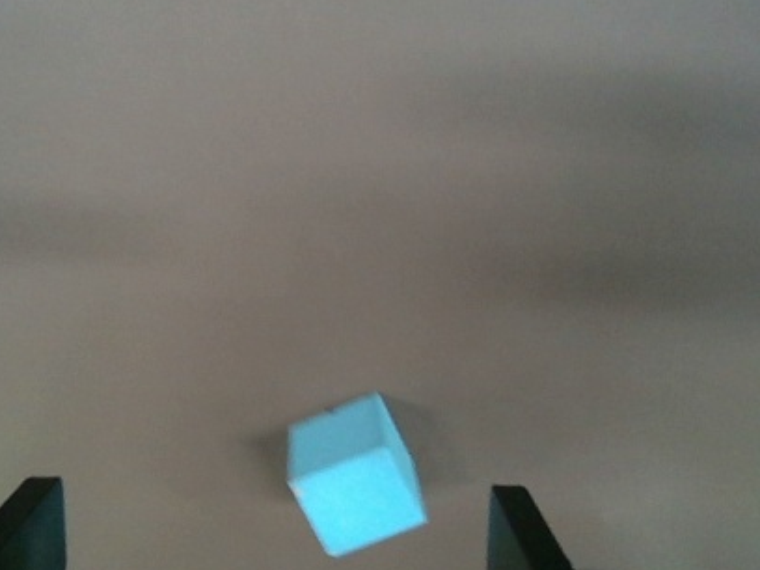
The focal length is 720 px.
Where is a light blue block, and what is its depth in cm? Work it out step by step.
Position in the image: (351, 470)
Edge pixels: (326, 411), (379, 541)
Apparent span = √((379 − 326)² + (541 − 411)²) = 140 px
True span ≈ 8.0 cm
Depth = focal length × true span ÷ apparent span = 720 × 8.0 ÷ 140 = 41.1 cm
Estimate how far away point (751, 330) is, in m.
0.444
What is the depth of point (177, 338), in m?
0.426
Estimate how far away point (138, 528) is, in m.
0.485
